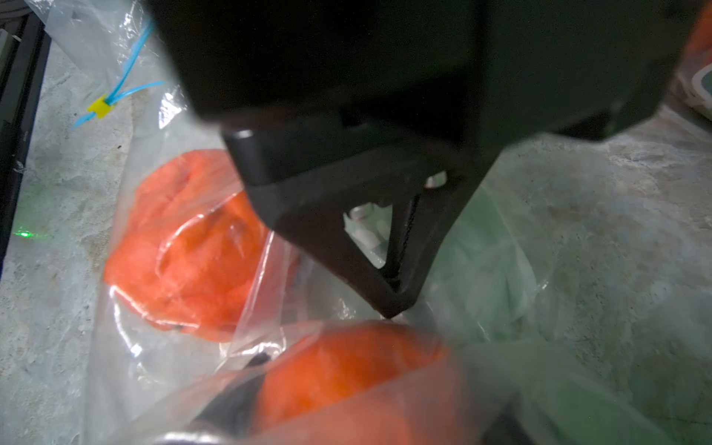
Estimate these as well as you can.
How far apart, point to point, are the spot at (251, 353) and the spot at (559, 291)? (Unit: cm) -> 14.7
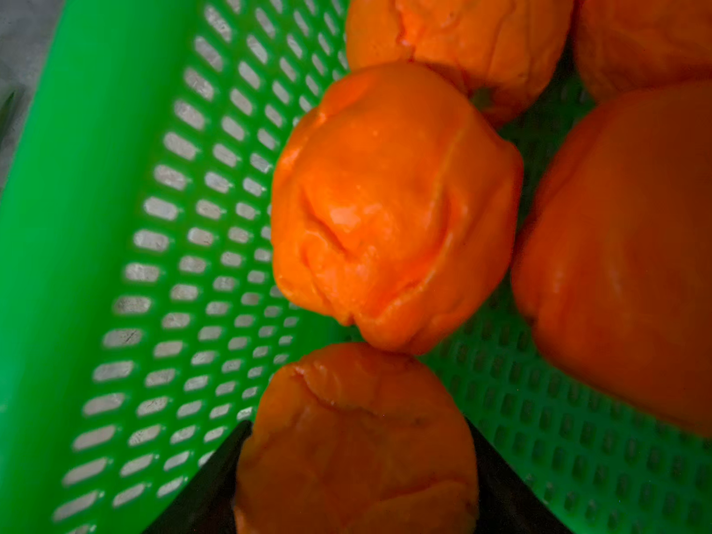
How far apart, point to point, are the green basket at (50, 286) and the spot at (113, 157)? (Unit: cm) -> 2.9
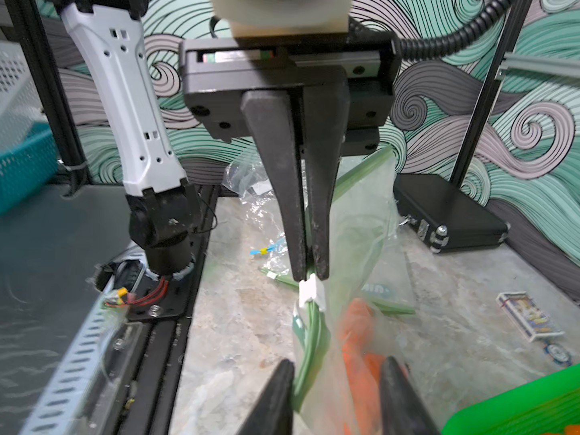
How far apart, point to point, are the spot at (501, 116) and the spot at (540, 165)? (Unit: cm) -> 18.6
